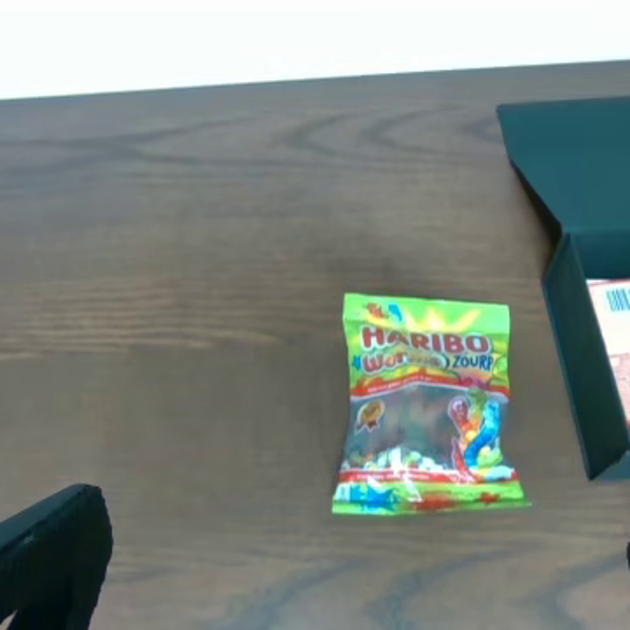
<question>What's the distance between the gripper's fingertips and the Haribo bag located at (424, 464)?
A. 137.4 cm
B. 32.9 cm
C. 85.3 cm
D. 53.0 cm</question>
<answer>B</answer>
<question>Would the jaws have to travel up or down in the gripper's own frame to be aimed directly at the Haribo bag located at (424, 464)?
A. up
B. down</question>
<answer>B</answer>
